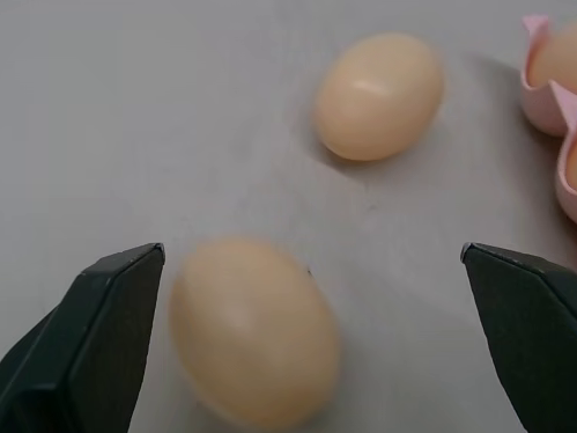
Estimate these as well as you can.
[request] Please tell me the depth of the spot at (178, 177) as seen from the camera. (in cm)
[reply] 15.6cm
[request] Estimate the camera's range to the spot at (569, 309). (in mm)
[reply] 71mm
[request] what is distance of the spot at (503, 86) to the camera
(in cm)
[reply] 20.2cm
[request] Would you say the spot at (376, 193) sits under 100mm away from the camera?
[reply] no
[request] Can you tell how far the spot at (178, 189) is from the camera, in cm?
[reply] 15.4cm
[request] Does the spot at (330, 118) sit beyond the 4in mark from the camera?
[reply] yes
